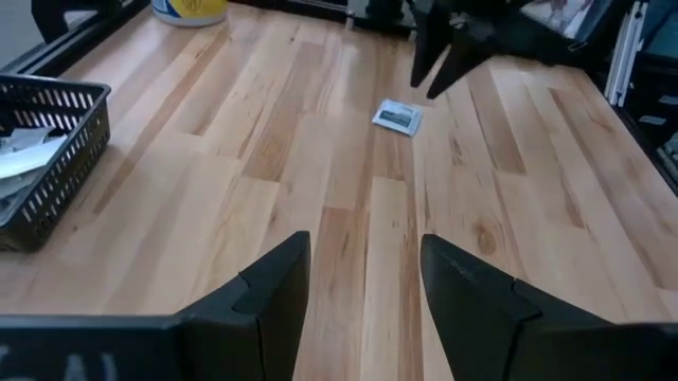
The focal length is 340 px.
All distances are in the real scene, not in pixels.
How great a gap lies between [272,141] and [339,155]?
0.072 meters

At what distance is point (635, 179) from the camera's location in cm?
40.9

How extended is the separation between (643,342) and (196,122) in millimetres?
393

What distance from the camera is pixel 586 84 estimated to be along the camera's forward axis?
0.561 m

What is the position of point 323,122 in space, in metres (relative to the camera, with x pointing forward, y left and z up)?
(0.399, 0.020, 0.083)

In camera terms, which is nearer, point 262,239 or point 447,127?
point 262,239

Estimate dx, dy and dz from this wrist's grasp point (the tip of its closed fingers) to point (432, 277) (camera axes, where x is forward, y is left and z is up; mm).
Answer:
(-14, -15, -4)

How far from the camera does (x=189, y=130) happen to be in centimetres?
35.9

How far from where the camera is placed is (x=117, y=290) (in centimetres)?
24.2

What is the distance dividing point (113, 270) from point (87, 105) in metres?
0.161

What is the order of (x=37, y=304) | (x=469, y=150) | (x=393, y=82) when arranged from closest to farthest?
(x=37, y=304) → (x=469, y=150) → (x=393, y=82)

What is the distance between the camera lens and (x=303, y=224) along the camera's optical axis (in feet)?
0.988

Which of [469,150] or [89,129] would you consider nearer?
[89,129]

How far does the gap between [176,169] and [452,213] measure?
26.7 cm

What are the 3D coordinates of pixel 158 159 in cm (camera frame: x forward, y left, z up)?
(32.8, 17.5, 3.3)

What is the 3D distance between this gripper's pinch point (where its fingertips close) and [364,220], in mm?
205

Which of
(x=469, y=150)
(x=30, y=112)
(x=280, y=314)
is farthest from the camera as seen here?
(x=469, y=150)

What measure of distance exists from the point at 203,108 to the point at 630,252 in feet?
1.532

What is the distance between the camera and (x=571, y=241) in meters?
0.331

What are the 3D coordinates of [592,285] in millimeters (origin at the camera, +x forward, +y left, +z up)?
(301, -223, -81)

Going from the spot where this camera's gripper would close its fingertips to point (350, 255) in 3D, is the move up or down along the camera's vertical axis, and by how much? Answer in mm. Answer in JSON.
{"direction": "down", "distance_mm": 33}

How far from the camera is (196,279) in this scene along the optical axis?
0.838ft

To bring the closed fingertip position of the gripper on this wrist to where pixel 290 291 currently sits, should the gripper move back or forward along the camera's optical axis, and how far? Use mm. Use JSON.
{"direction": "back", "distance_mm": 33}

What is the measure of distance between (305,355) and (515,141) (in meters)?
0.356

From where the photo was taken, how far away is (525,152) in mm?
414

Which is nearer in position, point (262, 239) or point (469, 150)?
point (262, 239)

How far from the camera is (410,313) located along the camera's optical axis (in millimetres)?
262
